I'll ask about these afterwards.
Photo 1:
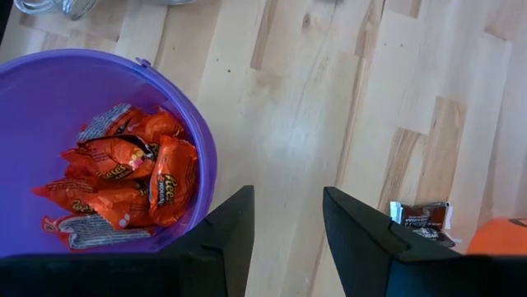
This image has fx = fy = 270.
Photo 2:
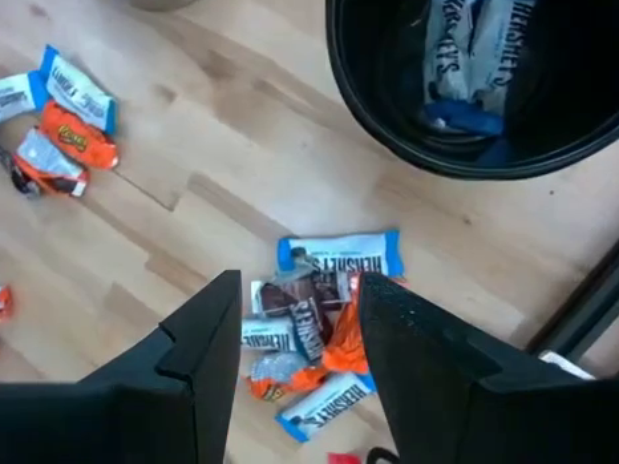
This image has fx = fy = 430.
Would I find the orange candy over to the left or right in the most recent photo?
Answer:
left
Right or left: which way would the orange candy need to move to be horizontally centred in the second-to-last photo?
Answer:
right
